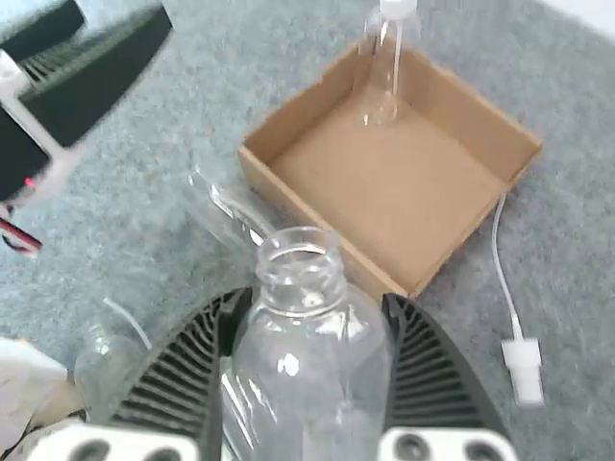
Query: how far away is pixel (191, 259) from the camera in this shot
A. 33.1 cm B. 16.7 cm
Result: A
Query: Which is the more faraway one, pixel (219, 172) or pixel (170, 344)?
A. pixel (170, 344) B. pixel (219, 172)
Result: B
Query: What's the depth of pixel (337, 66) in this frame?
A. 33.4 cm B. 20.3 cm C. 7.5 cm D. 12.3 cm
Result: A
